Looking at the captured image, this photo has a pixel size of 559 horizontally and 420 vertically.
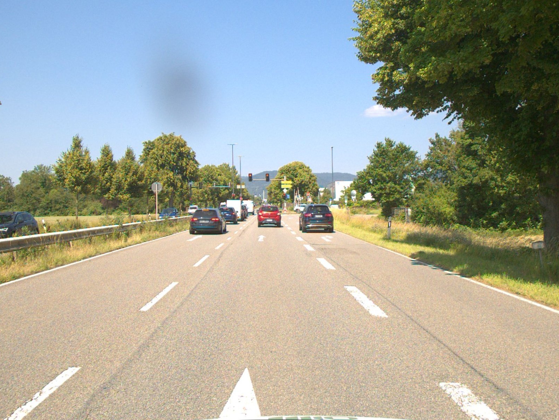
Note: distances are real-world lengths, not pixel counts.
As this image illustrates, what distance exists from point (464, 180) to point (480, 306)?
35521mm

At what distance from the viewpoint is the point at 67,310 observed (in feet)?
27.2

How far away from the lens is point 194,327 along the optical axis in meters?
7.17

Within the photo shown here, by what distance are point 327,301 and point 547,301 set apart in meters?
3.54

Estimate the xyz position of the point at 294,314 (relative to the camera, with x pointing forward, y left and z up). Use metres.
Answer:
(8.03, -0.22, -1.41)

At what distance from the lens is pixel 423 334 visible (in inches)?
273

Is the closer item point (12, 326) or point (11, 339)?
point (11, 339)

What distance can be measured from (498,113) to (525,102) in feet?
2.70

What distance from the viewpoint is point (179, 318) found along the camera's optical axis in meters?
7.77

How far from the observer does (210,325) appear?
284 inches

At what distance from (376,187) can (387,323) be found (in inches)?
2305

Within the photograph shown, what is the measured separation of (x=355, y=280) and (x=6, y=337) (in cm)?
695

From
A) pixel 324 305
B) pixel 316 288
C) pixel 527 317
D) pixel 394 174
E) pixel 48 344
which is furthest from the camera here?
pixel 394 174

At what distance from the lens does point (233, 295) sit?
9.56 meters

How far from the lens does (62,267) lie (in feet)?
46.5

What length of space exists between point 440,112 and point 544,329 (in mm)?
15900

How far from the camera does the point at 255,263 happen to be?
15.2 meters

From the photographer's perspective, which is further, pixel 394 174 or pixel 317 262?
pixel 394 174

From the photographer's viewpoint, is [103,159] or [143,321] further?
[103,159]

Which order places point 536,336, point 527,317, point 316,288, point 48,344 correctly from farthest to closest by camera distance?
point 316,288
point 527,317
point 536,336
point 48,344

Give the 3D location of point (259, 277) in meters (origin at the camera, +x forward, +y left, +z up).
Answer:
(12.19, 0.43, -1.38)

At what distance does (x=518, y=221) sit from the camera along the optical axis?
4432 cm

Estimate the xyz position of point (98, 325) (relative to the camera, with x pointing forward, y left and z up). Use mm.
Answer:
(7297, 2335, -1416)
